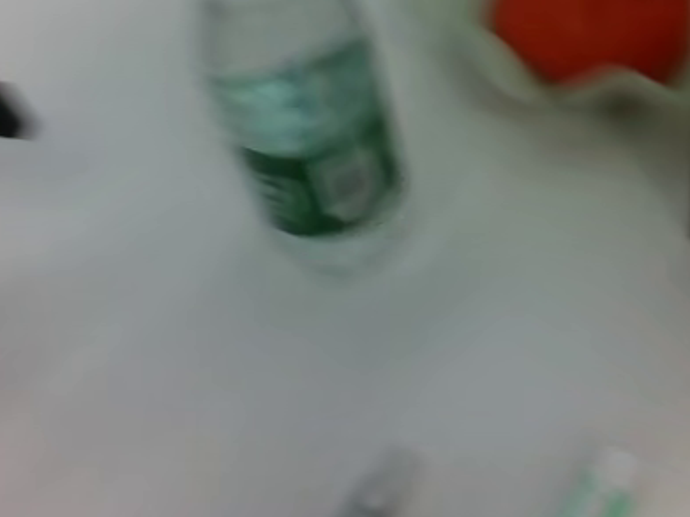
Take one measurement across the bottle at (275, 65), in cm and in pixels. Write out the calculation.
Real size ≈ 5.7 cm
Opposite edges: (205, 85), (369, 39)
Apparent size = √((369 - 205)² + (85 - 39)²) = 170 px
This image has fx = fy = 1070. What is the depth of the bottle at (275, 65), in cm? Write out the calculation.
Distance from the camera = focal length × real size / apparent size = 1070 × 5.7 / 170 = 35.9 cm
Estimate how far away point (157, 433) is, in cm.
38.9
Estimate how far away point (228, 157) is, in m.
0.473
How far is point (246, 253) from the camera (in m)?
0.437
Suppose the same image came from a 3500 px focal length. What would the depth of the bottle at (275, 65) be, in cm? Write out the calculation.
Distance from the camera = focal length × real size / apparent size = 3500 × 5.7 / 170 = 117.4 cm
